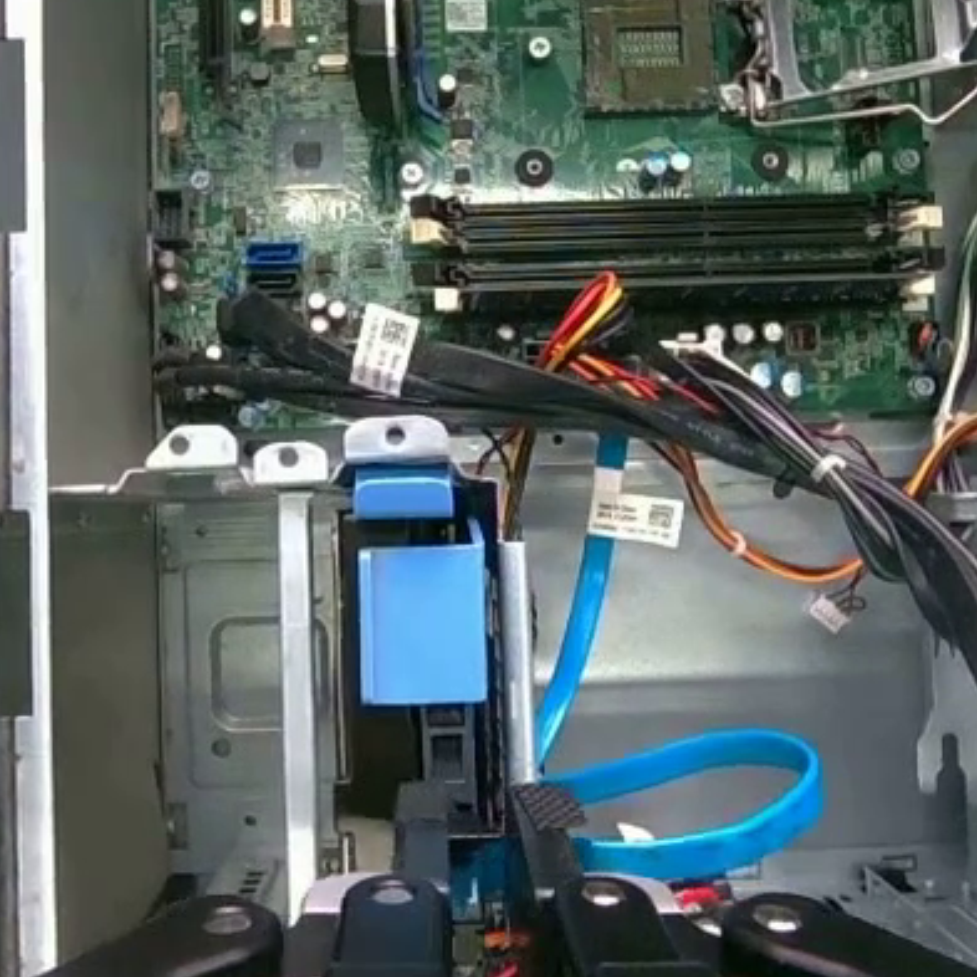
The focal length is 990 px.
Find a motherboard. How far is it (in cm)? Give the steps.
Location: (456, 85)
Edges: (155, 129), (923, 129)
Apparent size = 923 - 155 = 768 px
Physical size ≈ 24.2 cm
Depth = focal length · physical size / apparent size = 990 · 24.2 / 768 = 31.2 cm
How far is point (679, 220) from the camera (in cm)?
30.3
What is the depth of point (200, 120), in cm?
31.3
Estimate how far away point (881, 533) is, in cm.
23.6
